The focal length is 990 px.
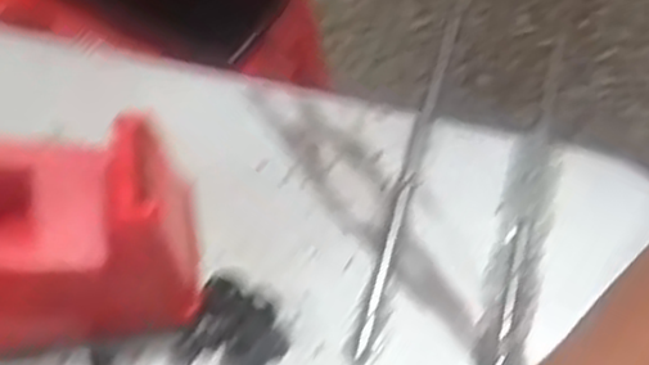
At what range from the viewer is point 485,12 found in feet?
4.527

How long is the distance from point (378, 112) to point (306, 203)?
52 mm

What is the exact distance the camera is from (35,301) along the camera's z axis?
34.7cm

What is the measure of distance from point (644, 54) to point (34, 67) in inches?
42.31

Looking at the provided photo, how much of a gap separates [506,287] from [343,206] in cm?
7.4

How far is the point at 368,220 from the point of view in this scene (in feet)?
1.285

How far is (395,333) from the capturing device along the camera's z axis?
368 mm

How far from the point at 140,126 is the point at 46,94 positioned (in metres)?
0.105

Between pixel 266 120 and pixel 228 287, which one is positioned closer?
pixel 228 287

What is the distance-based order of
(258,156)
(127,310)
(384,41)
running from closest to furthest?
(127,310) < (258,156) < (384,41)

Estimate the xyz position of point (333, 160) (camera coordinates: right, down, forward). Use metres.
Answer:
(0.004, -0.009, 0.412)

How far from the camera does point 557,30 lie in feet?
4.414

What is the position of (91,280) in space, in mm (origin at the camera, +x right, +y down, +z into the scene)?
(-79, 34, 344)

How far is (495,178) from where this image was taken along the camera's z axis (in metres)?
0.410

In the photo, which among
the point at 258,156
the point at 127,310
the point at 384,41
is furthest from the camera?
the point at 384,41

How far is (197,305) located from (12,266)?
6.9cm

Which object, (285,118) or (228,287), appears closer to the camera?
(228,287)

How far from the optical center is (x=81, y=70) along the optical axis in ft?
1.417

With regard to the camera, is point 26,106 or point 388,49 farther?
point 388,49

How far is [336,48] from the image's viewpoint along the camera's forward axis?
1320 mm

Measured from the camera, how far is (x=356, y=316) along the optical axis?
0.369 m

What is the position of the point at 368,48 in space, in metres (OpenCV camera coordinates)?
(0.059, -0.182, 1.338)

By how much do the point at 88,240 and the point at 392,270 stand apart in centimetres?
11.5
